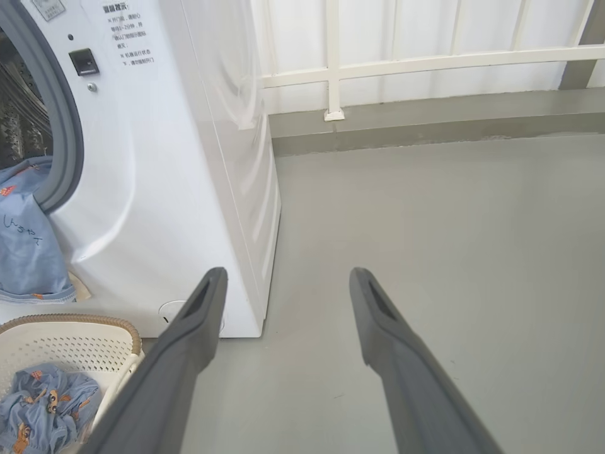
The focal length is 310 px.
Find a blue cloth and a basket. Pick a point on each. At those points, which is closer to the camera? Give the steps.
Blue cloth: pixel (5, 222), depth ~ 38.2 cm
Basket: pixel (90, 344), depth ~ 49.5 cm
Depths: 38.2 < 49.5
Closer: blue cloth
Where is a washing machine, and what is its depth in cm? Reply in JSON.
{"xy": [104, 84], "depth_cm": 28.6}
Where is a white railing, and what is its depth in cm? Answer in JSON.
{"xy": [331, 74], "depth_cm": 98.5}
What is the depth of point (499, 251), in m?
0.61
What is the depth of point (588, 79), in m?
1.01
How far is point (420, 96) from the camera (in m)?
1.14
